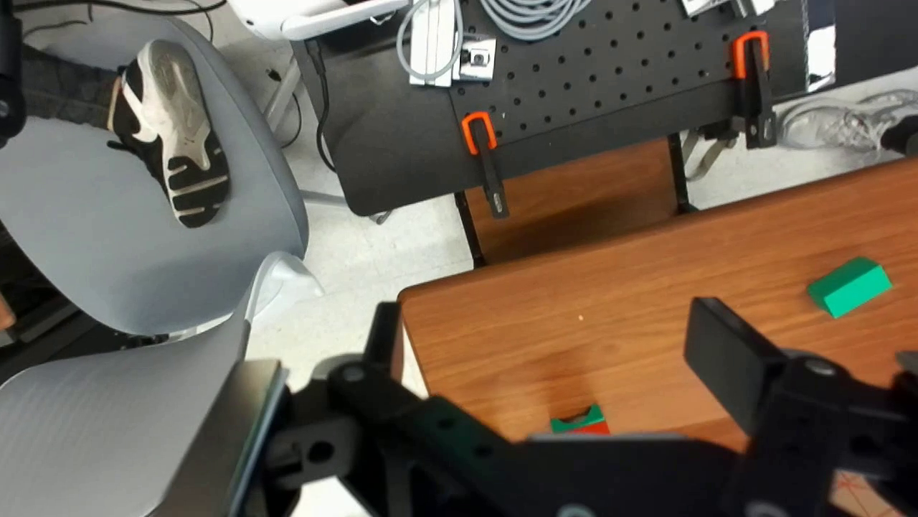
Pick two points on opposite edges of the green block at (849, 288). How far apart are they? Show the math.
True span ≈ 4.4 cm
Edges: (838, 268), (859, 305)
Span in the image = √((859 - 838)² + (305 - 268)²) = 43 px
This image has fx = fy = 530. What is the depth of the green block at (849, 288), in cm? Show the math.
Distance from the camera = focal length · true span / span in the image = 530 · 4.4 / 43 = 54.2 cm
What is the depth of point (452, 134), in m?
0.564
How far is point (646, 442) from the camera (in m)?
0.096
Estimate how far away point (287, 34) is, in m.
0.401
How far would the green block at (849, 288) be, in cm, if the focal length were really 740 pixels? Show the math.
Distance from the camera = focal length · true span / span in the image = 740 · 4.4 / 43 = 75.7 cm
